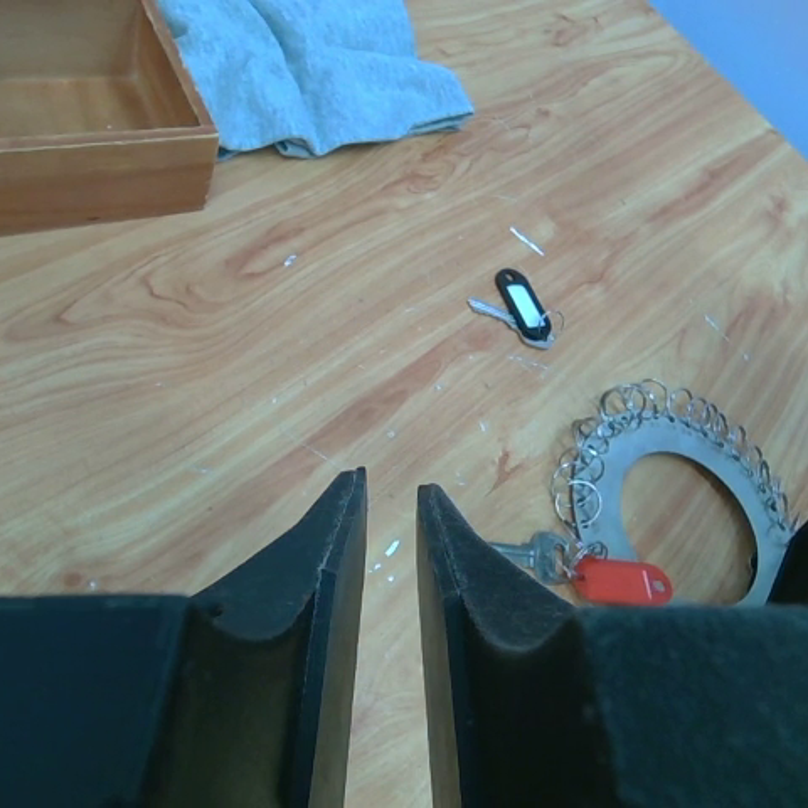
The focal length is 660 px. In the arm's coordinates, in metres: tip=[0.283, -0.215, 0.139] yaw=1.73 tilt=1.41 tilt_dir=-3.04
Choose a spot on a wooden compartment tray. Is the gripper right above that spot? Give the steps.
Wooden compartment tray: pixel (56, 101)
Where the gripper would land: (277, 613)
Error right in the image ~ -0.137 m
Error up in the image ~ 0.227 m
Image right, in the arm's axes = (cos(yaw), sin(yaw)) = (cos(1.73), sin(1.73)) = (-0.159, 0.987)
Image up, in the arm's axes = (-sin(yaw), cos(yaw)) = (-0.987, -0.159)
Move = error right * image right + error up * image up = -0.137 * (-0.159, 0.987) + 0.227 * (-0.987, -0.159) = (-0.202, -0.171) m
Target = tip + move = (0.283, -0.215) + (-0.202, -0.171) = (0.081, -0.386) m
Distance to move = sqrt((-0.202)**2 + (-0.171)**2) = 0.265 m
Lined up (within 0.02 m)? 0.265 >= 0.02, so no
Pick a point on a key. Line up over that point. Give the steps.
Key: pixel (539, 556)
Where the gripper would land: (277, 613)
Error right in the image ~ 0.118 m
Error up in the image ~ 0.038 m
Image right, in the arm's axes = (cos(yaw), sin(yaw)) = (cos(1.73), sin(1.73)) = (-0.159, 0.987)
Image up, in the arm's axes = (-sin(yaw), cos(yaw)) = (-0.987, -0.159)
Move = error right * image right + error up * image up = 0.118 * (-0.159, 0.987) + 0.038 * (-0.987, -0.159) = (-0.056, 0.110) m
Target = tip + move = (0.283, -0.215) + (-0.056, 0.110) = (0.227, -0.105) m
Distance to move = sqrt((-0.056)**2 + 0.110**2) = 0.123 m
Lined up to begin with (within 0.02 m)? 0.123 >= 0.02, so no
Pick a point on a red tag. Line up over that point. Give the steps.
Red tag: pixel (613, 581)
Where the gripper would land: (277, 613)
Error right in the image ~ 0.151 m
Error up in the image ~ 0.026 m
Image right, in the arm's axes = (cos(yaw), sin(yaw)) = (cos(1.73), sin(1.73)) = (-0.159, 0.987)
Image up, in the arm's axes = (-sin(yaw), cos(yaw)) = (-0.987, -0.159)
Move = error right * image right + error up * image up = 0.151 * (-0.159, 0.987) + 0.026 * (-0.987, -0.159) = (-0.050, 0.145) m
Target = tip + move = (0.283, -0.215) + (-0.050, 0.145) = (0.233, -0.070) m
Distance to move = sqrt((-0.050)**2 + 0.145**2) = 0.153 m
Lined up to begin with (within 0.02 m)? 0.153 >= 0.02, so no
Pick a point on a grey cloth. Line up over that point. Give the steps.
Grey cloth: pixel (300, 76)
Where the gripper would land: (277, 613)
Error right in the image ~ -0.024 m (as if seen from straight overhead; perspective puts the point's pixel right of the landing spot)
Error up in the image ~ 0.283 m
Image right, in the arm's axes = (cos(yaw), sin(yaw)) = (cos(1.73), sin(1.73)) = (-0.159, 0.987)
Image up, in the arm's axes = (-sin(yaw), cos(yaw)) = (-0.987, -0.159)
Move = error right * image right + error up * image up = -0.024 * (-0.159, 0.987) + 0.283 * (-0.987, -0.159) = (-0.276, -0.069) m
Target = tip + move = (0.283, -0.215) + (-0.276, -0.069) = (0.007, -0.284) m
Distance to move = sqrt((-0.276)**2 + (-0.069)**2) = 0.284 m
Lined up to begin with (within 0.02 m)? 0.284 >= 0.02, so no
